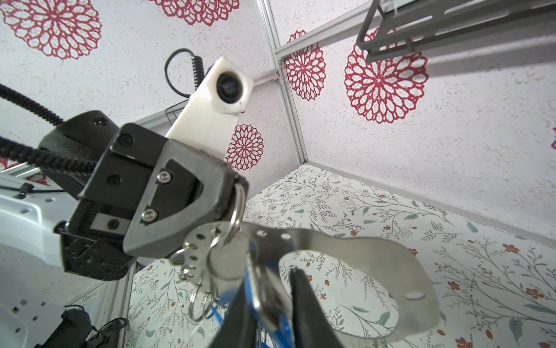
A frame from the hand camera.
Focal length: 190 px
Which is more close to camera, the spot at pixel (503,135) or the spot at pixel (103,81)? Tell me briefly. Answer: The spot at pixel (503,135), it seems.
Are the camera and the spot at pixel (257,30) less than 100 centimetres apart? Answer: yes
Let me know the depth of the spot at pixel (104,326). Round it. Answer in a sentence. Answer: I'd say 46 centimetres.
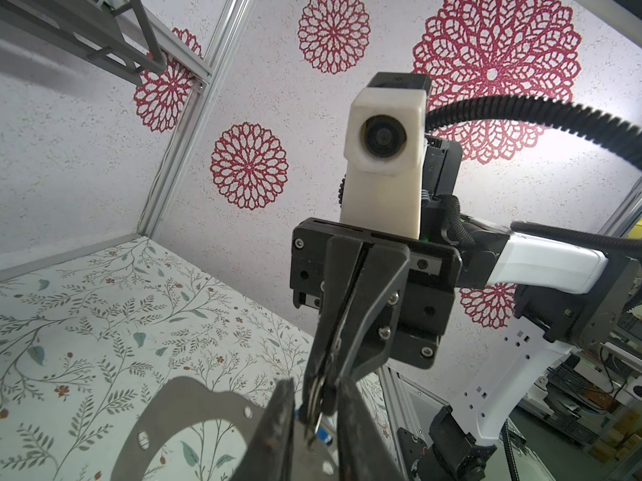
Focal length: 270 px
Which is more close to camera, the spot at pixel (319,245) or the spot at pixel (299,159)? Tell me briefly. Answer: The spot at pixel (319,245), it seems.
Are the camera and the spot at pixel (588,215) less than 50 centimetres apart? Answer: no
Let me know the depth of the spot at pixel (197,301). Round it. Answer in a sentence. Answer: I'd say 59 centimetres.
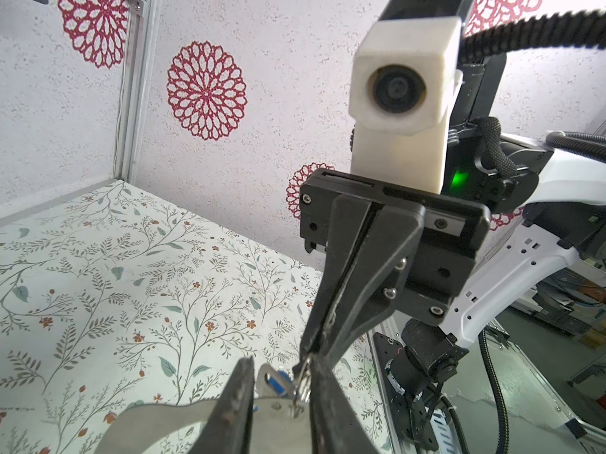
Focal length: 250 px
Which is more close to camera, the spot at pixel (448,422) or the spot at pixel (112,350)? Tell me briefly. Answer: The spot at pixel (112,350), it seems.
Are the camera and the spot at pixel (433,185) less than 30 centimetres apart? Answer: yes
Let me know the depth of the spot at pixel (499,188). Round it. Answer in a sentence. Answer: I'd say 22 centimetres.
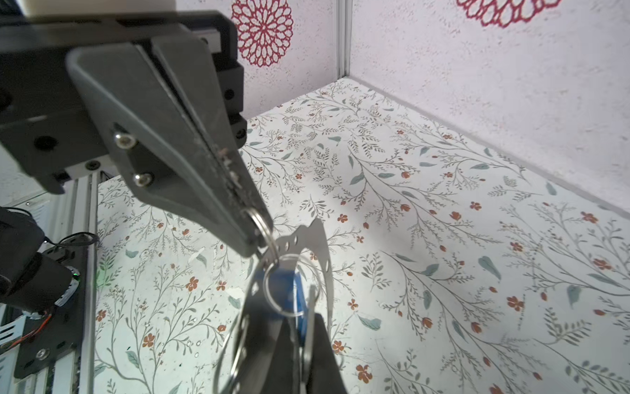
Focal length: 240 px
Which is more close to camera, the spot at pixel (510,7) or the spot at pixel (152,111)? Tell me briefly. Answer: The spot at pixel (152,111), it seems.
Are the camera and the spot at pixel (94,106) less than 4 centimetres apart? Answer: no
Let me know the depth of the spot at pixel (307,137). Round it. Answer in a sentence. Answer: I'd say 55 centimetres.
